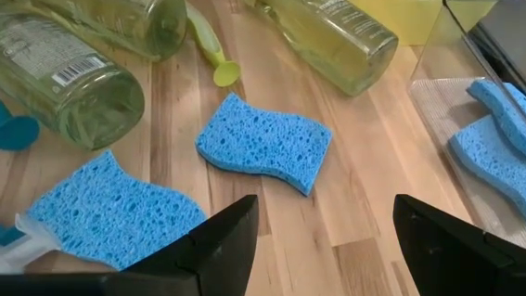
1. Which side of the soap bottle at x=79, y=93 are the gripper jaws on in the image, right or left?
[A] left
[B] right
[B]
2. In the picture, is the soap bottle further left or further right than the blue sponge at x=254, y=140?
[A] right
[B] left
[B]
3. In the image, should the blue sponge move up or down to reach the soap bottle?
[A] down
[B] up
[B]
